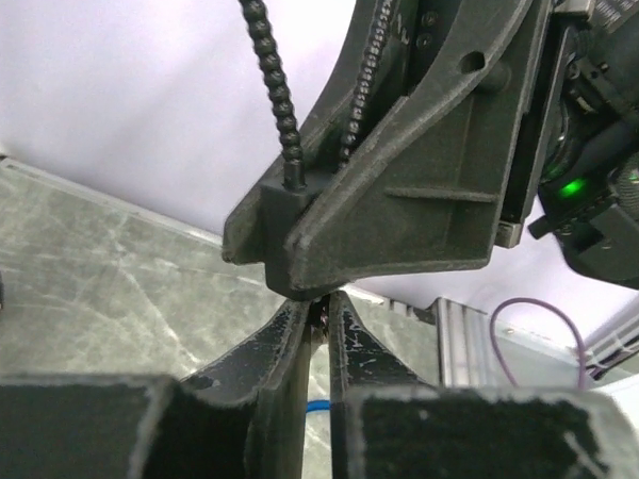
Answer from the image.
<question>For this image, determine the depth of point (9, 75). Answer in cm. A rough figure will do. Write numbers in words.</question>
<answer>sixty-one centimetres</answer>
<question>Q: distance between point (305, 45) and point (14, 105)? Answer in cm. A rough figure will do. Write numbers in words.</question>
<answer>forty-one centimetres</answer>
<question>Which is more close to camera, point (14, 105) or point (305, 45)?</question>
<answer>point (305, 45)</answer>
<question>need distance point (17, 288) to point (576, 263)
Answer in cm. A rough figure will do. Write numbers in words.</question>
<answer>fifty-five centimetres</answer>
